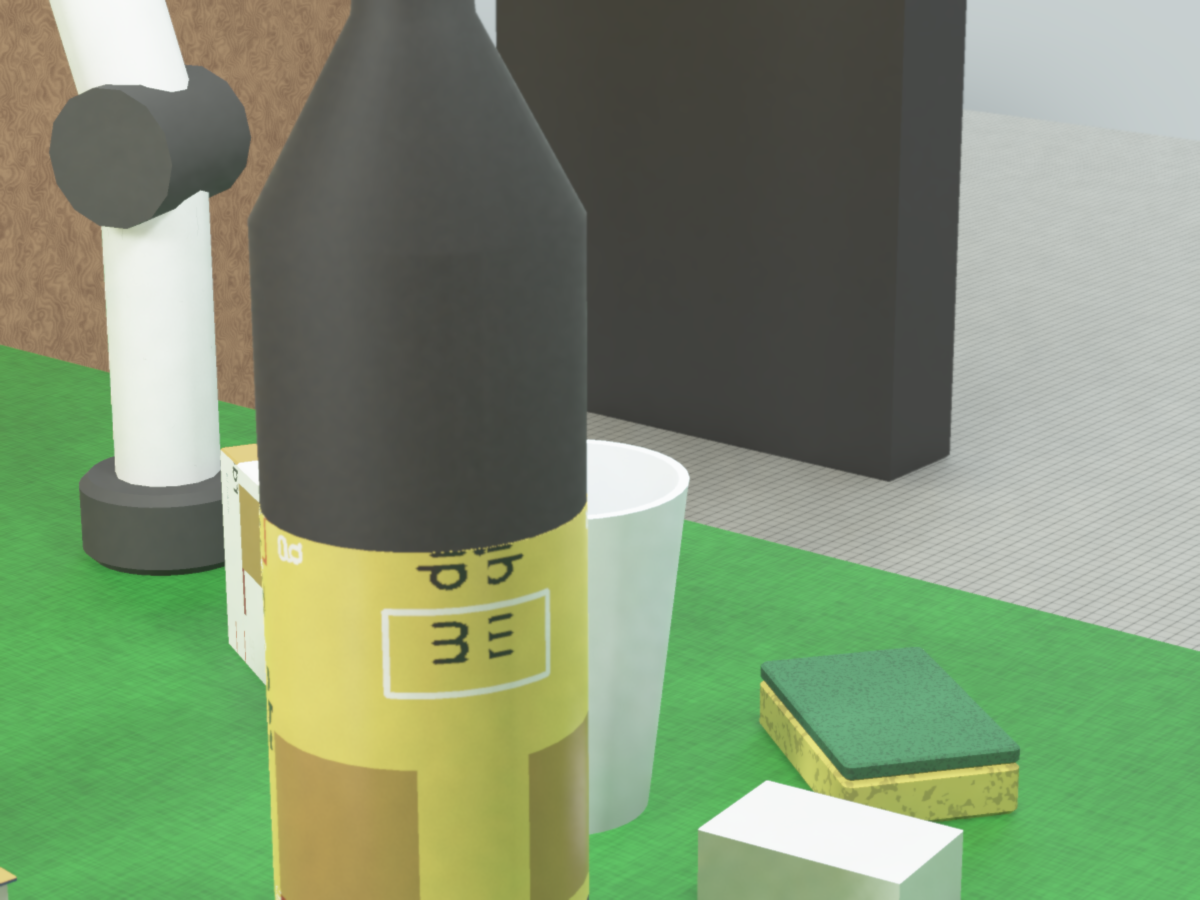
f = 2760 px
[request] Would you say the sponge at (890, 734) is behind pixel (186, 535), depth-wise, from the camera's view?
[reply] No
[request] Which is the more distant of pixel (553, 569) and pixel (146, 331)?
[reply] Pixel (146, 331)
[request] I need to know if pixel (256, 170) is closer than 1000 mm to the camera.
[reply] No
